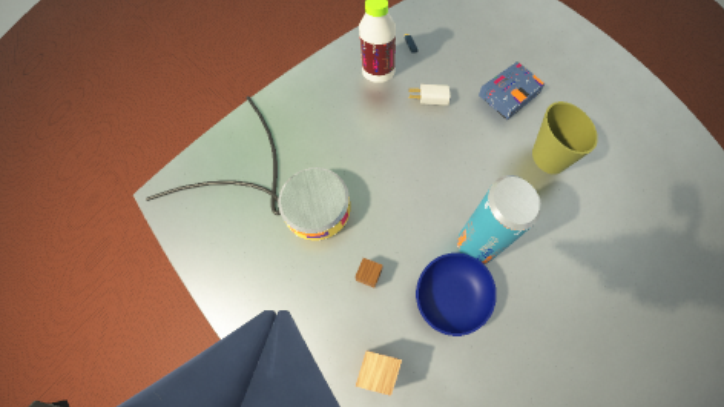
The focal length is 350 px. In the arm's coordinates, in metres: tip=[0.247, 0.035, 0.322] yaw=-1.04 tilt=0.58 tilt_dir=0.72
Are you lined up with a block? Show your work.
Block: at (378, 372)
Where the gripper would land: (339, 337)
Offset right in the picture ≈ 0.042 m
Offset up in the picture ≈ -0.039 m
Picture right, in the arm's axes = (cos(yaw), sin(yaw)) = (cos(-1.04), sin(-1.04)) = (0.506, -0.862)
Picture up, in the arm's axes = (-sin(yaw), cos(yaw)) = (0.862, 0.506)
Move = offset right × picture right + offset up × picture up = 0.042 × (0.506, -0.862) + (-0.039) × (0.862, 0.506) = (-0.012, -0.056) m
Target = tip + move = (0.247, 0.035) + (-0.012, -0.056) = (0.235, -0.021) m
Distance to move = √((-0.012)² + (-0.056)²) = 0.057 m
Lined up (within 0.02 m)? 0.057 ≥ 0.02, so no
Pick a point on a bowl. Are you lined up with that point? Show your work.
Bowl: at (456, 294)
Where the gripper would land: (339, 337)
Offset right in the picture ≈ 0.136 m
Offset up in the picture ≈ 0.042 m
Picture right, in the arm's axes = (cos(yaw), sin(yaw)) = (cos(-1.04), sin(-1.04)) = (0.506, -0.862)
Picture up, in the arm's axes = (-sin(yaw), cos(yaw)) = (0.862, 0.506)
Move = offset right × picture right + offset up × picture up = 0.136 × (0.506, -0.862) + 0.042 × (0.862, 0.506) = (0.105, -0.096) m
Target = tip + move = (0.247, 0.035) + (0.105, -0.096) = (0.352, -0.061) m
Distance to move = √(0.105² + (-0.096)²) = 0.142 m
Lined up (within 0.02 m)? 0.142 ≥ 0.02, so no
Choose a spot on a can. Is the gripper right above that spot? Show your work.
Can: at (315, 203)
Where the gripper would land: (339, 337)
Offset right in the picture ≈ -0.023 m
Offset up in the picture ≈ 0.151 m
Picture right, in the arm's axes = (cos(yaw), sin(yaw)) = (cos(-1.04), sin(-1.04)) = (0.506, -0.862)
Picture up, in the arm's axes = (-sin(yaw), cos(yaw)) = (0.862, 0.506)
Move = offset right × picture right + offset up × picture up = -0.023 × (0.506, -0.862) + 0.151 × (0.862, 0.506) = (0.119, 0.096) m
Target = tip + move = (0.247, 0.035) + (0.119, 0.096) = (0.366, 0.131) m
Distance to move = √(0.119² + 0.096²) = 0.153 m
Lined up (within 0.02 m)? 0.153 ≥ 0.02, so no
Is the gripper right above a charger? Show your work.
Charger: at (433, 94)
Where the gripper would land: (339, 337)
Offset right in the picture ≈ 0.143 m
Offset up in the picture ≈ 0.315 m
Picture right, in the arm's axes = (cos(yaw), sin(yaw)) = (cos(-1.04), sin(-1.04)) = (0.506, -0.862)
Picture up, in the arm's axes = (-sin(yaw), cos(yaw)) = (0.862, 0.506)
Move = offset right × picture right + offset up × picture up = 0.143 × (0.506, -0.862) + 0.315 × (0.862, 0.506) = (0.344, 0.036) m
Target = tip + move = (0.247, 0.035) + (0.344, 0.036) = (0.591, 0.071) m
Distance to move = √(0.344² + 0.036²) = 0.346 m
Lined up (within 0.02 m)? 0.346 ≥ 0.02, so no
